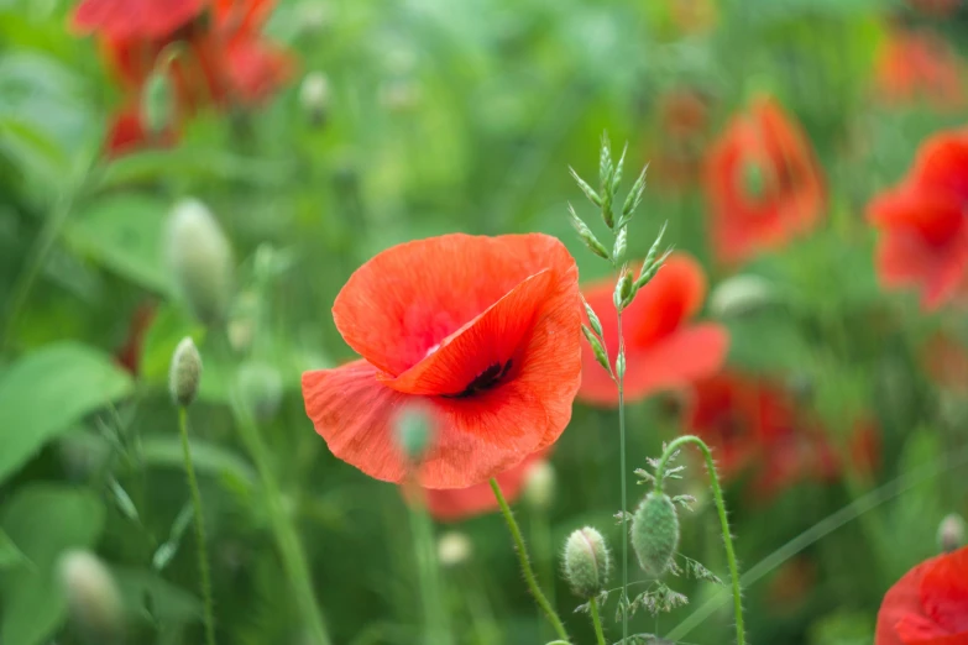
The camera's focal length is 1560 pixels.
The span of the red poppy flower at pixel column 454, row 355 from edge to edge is 7.1 centimetres.
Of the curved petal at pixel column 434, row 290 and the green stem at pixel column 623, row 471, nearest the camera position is the green stem.
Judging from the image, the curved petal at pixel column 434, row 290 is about 5.8 centimetres long.
